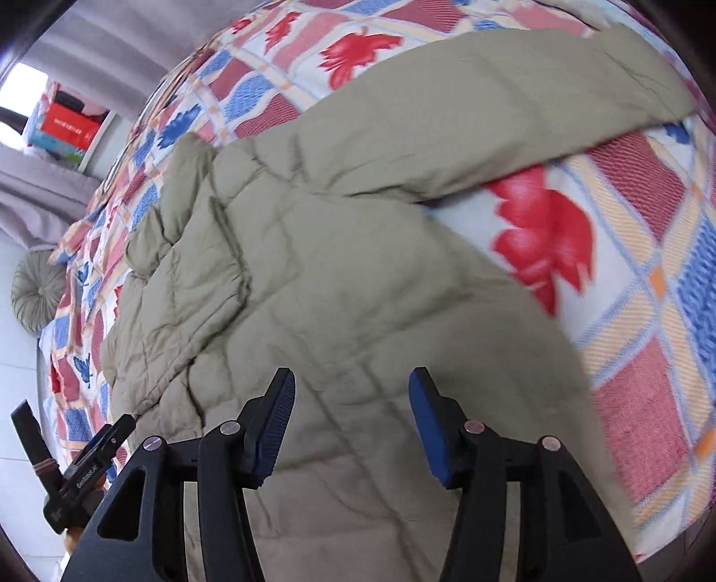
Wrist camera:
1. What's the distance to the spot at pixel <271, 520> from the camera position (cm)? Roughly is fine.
15cm
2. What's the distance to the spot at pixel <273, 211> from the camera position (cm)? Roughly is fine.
21cm
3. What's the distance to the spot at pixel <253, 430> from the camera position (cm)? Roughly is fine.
8cm
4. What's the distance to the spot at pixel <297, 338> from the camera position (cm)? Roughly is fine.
17cm
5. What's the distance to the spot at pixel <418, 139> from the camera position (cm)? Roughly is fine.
15cm
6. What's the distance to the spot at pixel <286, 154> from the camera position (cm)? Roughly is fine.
21cm
